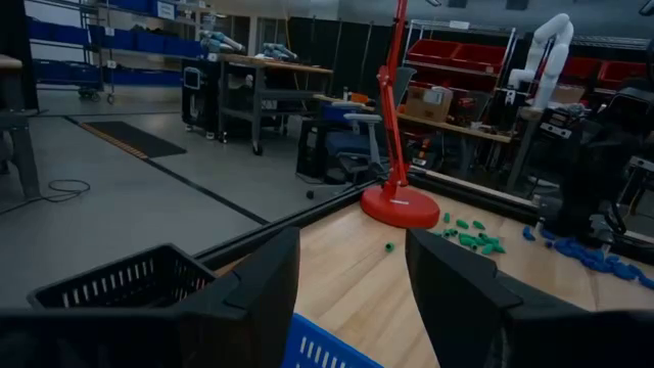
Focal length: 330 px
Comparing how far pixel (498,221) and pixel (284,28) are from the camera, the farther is pixel (284,28).
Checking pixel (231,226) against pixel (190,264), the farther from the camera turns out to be pixel (231,226).
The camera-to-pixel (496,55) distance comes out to 3.4 m.
